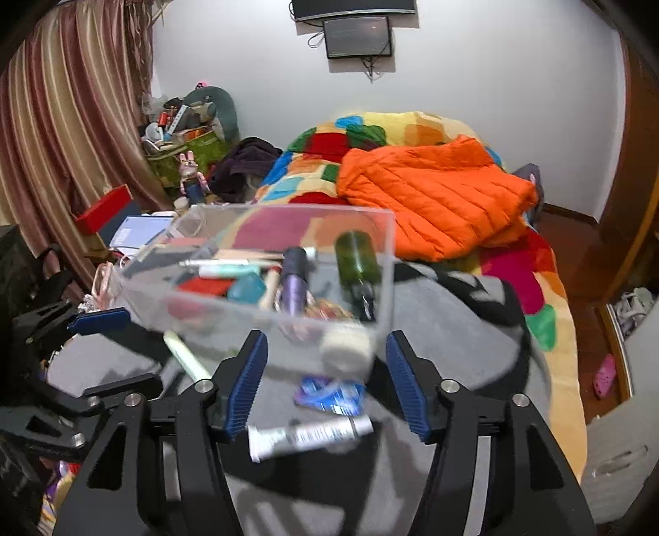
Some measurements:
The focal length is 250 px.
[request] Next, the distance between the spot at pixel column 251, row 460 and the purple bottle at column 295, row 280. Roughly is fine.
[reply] 0.17 m
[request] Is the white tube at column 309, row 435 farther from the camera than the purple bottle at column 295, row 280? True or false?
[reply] False
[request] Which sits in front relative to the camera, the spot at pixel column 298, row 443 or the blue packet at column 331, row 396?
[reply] The spot at pixel column 298, row 443
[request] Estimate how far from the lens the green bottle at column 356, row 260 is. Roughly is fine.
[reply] 0.25 m
